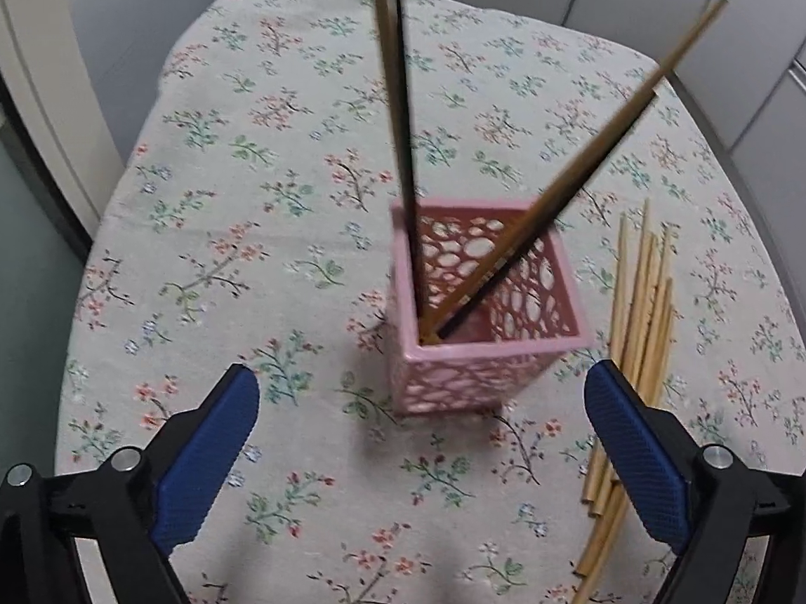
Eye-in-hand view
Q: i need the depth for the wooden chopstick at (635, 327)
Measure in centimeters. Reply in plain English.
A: Looks like 28.2cm.
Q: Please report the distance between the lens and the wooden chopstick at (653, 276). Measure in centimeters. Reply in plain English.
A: Around 32.0cm.
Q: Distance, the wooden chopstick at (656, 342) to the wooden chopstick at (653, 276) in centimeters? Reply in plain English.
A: I'd say 6.2cm.
